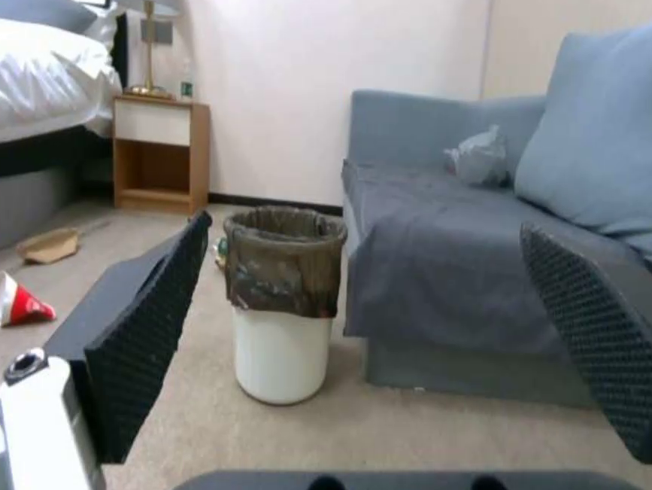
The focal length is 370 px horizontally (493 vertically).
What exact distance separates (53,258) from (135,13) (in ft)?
3.968

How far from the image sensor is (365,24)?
1990mm

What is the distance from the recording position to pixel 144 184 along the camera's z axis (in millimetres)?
2042

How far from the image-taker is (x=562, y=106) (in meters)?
1.078

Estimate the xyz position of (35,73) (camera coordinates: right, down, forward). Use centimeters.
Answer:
(-102.8, -45.6, 131.7)

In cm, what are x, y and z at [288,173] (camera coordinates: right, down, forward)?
(-21.7, -31.3, 216.0)

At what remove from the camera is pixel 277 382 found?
0.713m

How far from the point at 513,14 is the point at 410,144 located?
67.6 cm

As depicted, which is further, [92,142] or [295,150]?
[295,150]

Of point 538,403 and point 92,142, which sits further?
point 92,142

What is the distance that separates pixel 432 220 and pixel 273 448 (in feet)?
1.475

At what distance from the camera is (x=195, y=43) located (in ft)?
6.527

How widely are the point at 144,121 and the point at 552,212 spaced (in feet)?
5.651

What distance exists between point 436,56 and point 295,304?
5.790ft

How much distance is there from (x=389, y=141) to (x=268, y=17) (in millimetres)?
827

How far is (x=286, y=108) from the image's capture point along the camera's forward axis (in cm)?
207.3

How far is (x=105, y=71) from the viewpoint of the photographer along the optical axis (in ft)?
5.795

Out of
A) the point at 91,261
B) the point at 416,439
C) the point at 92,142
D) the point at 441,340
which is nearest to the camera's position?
the point at 416,439

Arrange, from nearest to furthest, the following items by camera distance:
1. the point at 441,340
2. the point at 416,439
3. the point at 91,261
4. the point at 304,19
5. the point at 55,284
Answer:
the point at 416,439, the point at 441,340, the point at 55,284, the point at 91,261, the point at 304,19

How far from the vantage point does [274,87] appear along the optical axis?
2.047 m

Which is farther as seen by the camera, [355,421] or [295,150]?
[295,150]

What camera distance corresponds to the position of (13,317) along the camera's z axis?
0.868 m

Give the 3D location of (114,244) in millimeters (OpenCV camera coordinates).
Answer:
(-804, -2, 1421)
